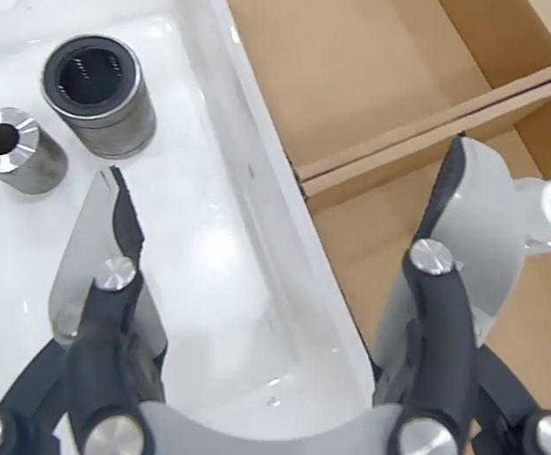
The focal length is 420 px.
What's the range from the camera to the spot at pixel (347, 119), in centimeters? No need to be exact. 30 cm.
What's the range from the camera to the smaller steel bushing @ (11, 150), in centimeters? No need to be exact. 23 cm.
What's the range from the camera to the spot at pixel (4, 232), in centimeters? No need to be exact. 26 cm.
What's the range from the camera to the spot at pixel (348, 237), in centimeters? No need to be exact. 29 cm.
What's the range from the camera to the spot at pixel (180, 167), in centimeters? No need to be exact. 28 cm.
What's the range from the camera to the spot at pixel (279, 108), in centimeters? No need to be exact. 29 cm.
